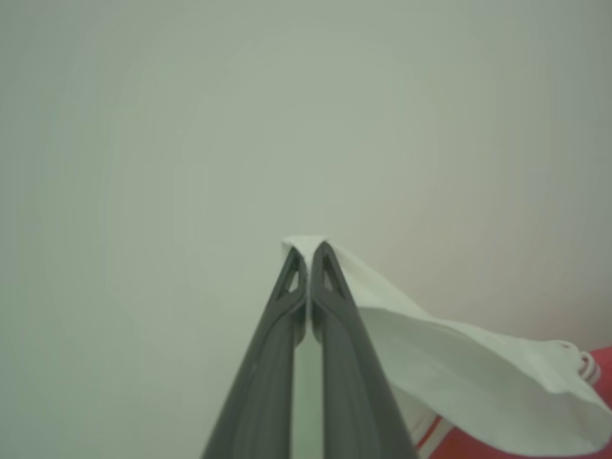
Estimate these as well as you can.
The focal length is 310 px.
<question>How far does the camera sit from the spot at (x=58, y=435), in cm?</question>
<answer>The spot at (x=58, y=435) sits about 21.9 cm away.</answer>
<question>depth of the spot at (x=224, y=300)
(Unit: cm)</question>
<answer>26.0 cm from the camera.</answer>
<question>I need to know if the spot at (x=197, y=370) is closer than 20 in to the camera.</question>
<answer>yes</answer>
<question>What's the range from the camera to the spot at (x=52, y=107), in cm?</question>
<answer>That's 24.2 cm.</answer>
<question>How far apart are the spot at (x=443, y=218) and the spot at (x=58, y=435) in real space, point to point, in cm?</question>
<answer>~39.5 cm</answer>
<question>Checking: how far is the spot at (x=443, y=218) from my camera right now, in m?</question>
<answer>Roughly 0.326 m from the viewpoint.</answer>
